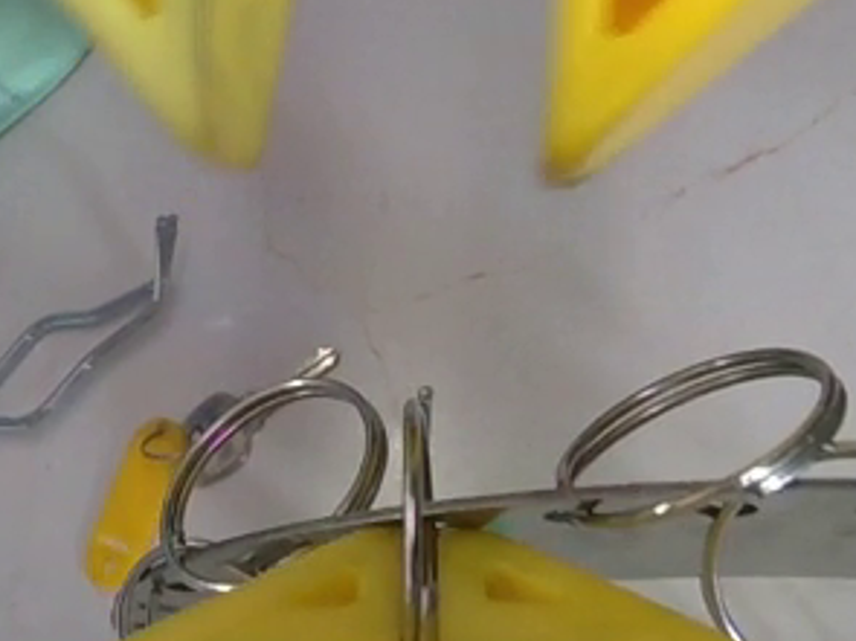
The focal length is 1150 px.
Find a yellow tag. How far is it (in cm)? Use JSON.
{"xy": [132, 509], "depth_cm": 32.1}
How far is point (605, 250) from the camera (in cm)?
29.1
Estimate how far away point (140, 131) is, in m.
0.42
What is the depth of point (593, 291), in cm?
28.6
